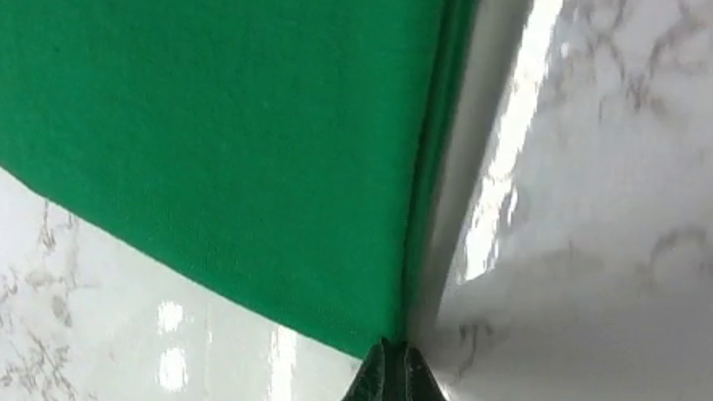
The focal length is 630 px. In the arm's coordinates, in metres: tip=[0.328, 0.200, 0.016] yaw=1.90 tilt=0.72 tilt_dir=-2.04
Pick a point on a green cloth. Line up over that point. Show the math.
Green cloth: pixel (215, 67)
Spot straight below the gripper: (409, 352)
Gap right in the image: about -0.046 m
Gap up in the image: about 0.065 m
Image right, in the arm's axes = (cos(yaw), sin(yaw)) = (cos(1.90), sin(1.90)) = (-0.323, 0.946)
Image up, in the arm's axes = (-sin(yaw), cos(yaw)) = (-0.946, -0.323)
Move = gap right * image right + gap up * image up = -0.046 * (-0.323, 0.946) + 0.065 * (-0.946, -0.323) = (-0.047, -0.065) m
New position = tip + move = (0.328, 0.200) + (-0.047, -0.065) = (0.281, 0.135) m
Distance to move = sqrt((-0.047)^2 + (-0.065)^2) = 0.080 m
Already lined up (within 0.02 m)? 0.080 >= 0.02, so no
